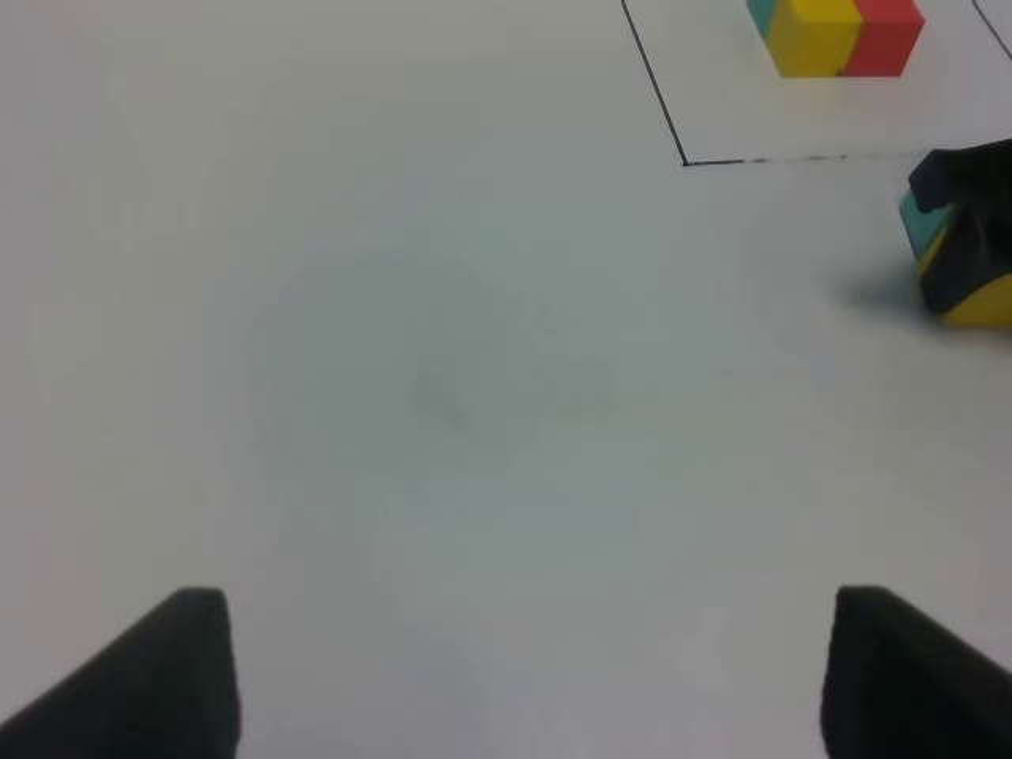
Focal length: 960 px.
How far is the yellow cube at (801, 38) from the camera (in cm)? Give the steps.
Real size ~ 5.2 cm
Edge pixels: (767, 38), (857, 38)
Size in pixels = 857 - 767 = 90 px
Distance = focal length * real size / size in pixels = 960 * 5.2 / 90 = 55.5 cm
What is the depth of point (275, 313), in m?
0.442
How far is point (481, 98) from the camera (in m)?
0.544
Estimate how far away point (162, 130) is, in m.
0.511
